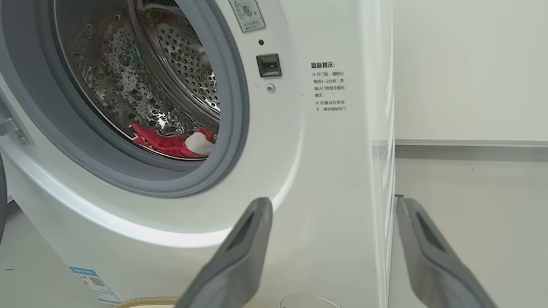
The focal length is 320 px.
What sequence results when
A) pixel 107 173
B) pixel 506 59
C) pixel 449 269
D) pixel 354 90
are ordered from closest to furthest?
pixel 449 269
pixel 354 90
pixel 107 173
pixel 506 59

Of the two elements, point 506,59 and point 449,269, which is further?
point 506,59

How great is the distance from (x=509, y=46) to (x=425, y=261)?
2.774 ft

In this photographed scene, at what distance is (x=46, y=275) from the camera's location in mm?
826

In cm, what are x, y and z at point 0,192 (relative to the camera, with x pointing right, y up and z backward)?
(-35.5, -5.2, -45.5)

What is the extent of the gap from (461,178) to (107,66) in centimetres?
86.7

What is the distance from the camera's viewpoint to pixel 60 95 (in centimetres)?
49.0

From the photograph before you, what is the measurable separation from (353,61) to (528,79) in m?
0.705

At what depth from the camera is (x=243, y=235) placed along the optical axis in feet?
0.310

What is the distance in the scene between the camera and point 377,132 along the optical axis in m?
0.322

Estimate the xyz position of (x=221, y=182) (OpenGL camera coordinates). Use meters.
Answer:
(-0.065, -0.036, -0.409)

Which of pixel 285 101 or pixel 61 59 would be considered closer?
pixel 285 101

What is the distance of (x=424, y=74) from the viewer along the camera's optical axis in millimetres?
799

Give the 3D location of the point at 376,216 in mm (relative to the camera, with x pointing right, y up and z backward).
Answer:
(114, -69, -341)

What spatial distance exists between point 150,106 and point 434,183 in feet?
2.370

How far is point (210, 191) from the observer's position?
0.421 meters

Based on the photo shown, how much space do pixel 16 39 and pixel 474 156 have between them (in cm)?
103.2

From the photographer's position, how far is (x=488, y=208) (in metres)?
0.683

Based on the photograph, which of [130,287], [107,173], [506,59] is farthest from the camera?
[506,59]

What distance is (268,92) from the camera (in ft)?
1.075

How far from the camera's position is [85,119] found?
20.28 inches

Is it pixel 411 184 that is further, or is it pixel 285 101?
pixel 411 184

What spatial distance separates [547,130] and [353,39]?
2.597 ft
